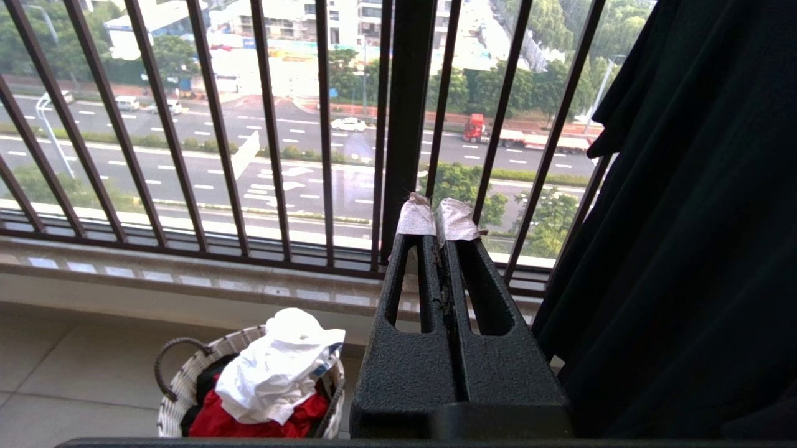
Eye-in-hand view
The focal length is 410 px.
**What is the real-world size of the white garment seen at [269, 377] at its longest in millimetres? No need to be exact. Leave out the unit.**
251

**Does the white garment seen at [269, 377] surpass 70 millimeters in width?**
yep

